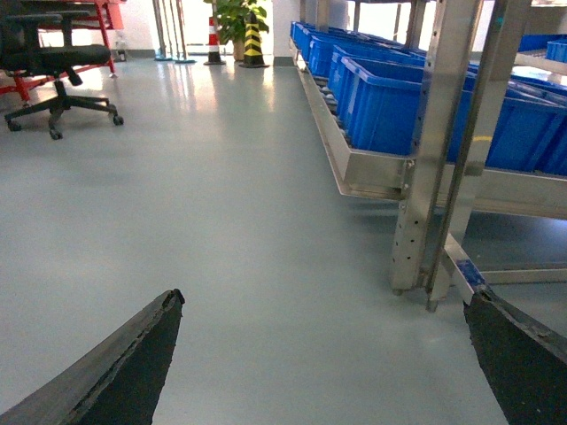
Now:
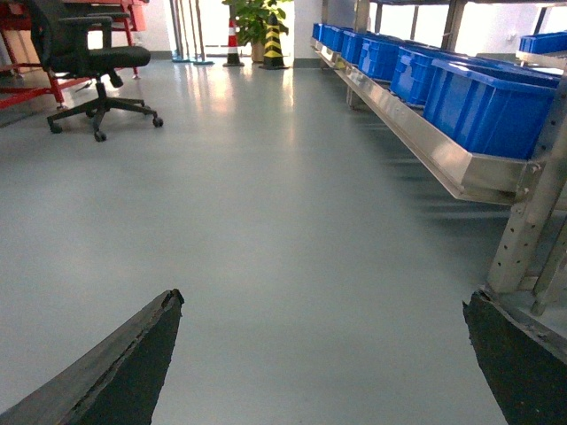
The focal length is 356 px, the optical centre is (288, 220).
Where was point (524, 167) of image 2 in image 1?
[405, 163]
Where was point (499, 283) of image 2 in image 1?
[395, 280]
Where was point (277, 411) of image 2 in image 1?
hidden
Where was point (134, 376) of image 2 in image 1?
on the gripper
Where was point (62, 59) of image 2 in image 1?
[16, 57]
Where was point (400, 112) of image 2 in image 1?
[322, 109]
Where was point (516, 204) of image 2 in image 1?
[401, 201]
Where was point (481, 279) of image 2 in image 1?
[386, 275]
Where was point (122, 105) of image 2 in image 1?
[83, 104]
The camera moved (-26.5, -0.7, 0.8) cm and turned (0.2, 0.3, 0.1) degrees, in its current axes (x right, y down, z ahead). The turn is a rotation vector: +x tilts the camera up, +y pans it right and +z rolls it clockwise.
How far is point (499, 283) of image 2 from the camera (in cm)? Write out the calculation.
Match in image 1: (395, 280)
Lens distortion: small
Corrected for the turn = (395, 280) rotated by (-0.2, -0.3, -0.1) degrees = (393, 281)
Parallax in x = 393 - 499 = -106 px
Pixels from centre = 393 - 288 = 105 px
Depth = (focal length * move right - pixels from centre * move ahead) / parallax = (356 * (-26.5) - 105 * 0.8) / (-106) = (-9434 - 84) / (-106) = -9518 / (-106) = 89.8 cm
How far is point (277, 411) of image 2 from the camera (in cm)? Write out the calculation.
Match in image 1: hidden, so can't triangulate
Depth ≈ 65.4 cm
